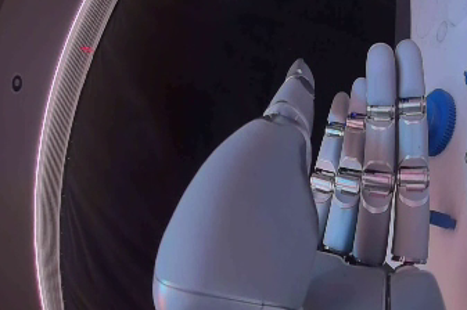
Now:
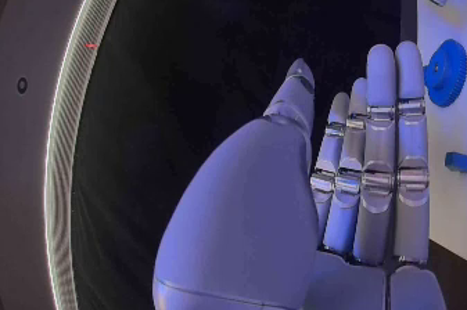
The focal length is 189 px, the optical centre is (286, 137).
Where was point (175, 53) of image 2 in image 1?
[169, 65]
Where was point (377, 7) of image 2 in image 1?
[372, 32]
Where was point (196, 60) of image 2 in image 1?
[189, 74]
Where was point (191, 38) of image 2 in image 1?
[186, 51]
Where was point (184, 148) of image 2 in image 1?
[175, 162]
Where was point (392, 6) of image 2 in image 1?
[387, 31]
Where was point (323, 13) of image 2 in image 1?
[318, 35]
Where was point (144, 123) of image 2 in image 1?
[136, 133]
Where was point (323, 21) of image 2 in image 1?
[317, 44]
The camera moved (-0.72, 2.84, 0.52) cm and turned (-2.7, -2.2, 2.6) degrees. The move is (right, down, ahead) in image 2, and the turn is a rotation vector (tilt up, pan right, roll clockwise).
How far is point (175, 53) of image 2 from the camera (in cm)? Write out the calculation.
In image 1: (169, 65)
Lens distortion: too large to triangulate
Estimated depth ≈ 65.3 cm
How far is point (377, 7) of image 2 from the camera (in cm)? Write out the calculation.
In image 1: (372, 32)
Lens distortion: too large to triangulate
Estimated depth ≈ 58.0 cm
